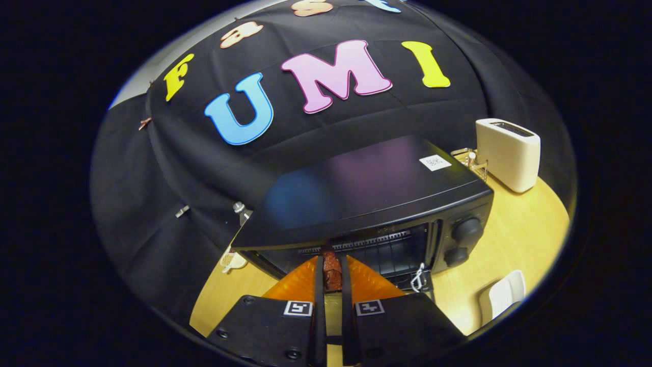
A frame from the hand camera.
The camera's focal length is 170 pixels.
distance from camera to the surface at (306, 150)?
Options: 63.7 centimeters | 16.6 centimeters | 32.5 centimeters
63.7 centimeters

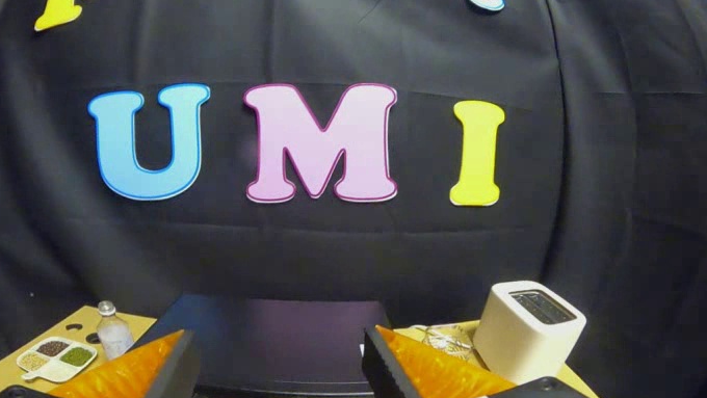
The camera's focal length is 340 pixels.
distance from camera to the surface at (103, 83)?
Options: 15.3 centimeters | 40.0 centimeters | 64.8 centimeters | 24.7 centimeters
64.8 centimeters

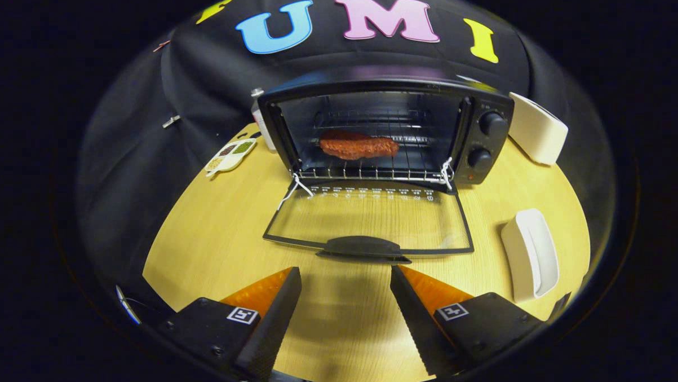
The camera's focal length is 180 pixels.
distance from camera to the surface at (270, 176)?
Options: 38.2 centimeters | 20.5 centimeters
38.2 centimeters

